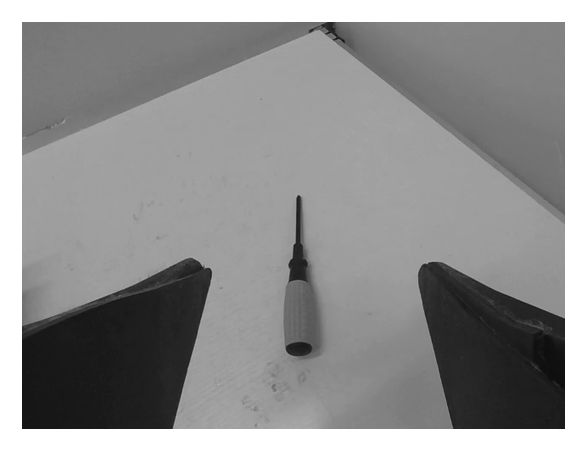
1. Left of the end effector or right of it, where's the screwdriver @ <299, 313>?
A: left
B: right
A: left
